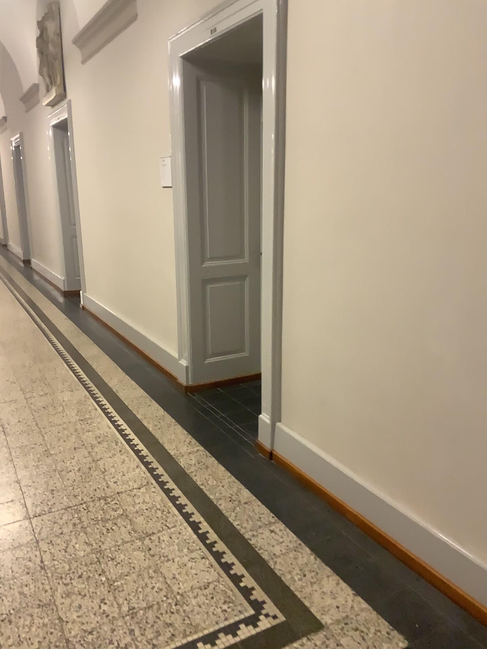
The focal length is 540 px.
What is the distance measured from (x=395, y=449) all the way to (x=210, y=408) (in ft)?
5.85

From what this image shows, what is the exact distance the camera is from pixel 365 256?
226cm

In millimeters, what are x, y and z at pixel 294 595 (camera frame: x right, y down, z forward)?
(194, 1041, 2008)

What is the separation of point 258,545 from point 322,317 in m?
1.06

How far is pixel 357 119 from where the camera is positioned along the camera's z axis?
86.7 inches

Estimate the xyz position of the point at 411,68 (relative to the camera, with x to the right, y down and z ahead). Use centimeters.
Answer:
(60, -89, 193)

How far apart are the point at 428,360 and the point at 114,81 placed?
4.22 m

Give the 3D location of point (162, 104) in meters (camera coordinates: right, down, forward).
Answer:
(-0.58, -1.55, 3.89)

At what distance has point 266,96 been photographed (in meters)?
2.72

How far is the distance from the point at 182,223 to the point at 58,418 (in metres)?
1.59

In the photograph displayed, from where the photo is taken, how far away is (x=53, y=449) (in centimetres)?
315

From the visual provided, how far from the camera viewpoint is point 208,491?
270 cm

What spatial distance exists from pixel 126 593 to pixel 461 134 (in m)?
2.03

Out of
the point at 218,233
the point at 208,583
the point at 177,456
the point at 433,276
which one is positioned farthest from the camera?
the point at 218,233

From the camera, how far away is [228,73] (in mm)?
3719

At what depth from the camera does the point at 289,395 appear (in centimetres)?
292

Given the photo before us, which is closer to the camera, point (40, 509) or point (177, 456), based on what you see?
point (40, 509)

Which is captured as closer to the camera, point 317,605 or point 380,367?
point 317,605

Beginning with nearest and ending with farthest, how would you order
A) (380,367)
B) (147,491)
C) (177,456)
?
(380,367) < (147,491) < (177,456)

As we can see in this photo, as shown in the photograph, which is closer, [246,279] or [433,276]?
[433,276]

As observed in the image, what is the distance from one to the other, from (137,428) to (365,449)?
5.24 ft

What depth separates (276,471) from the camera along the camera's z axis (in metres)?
2.91

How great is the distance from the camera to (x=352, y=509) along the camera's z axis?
2.48 m
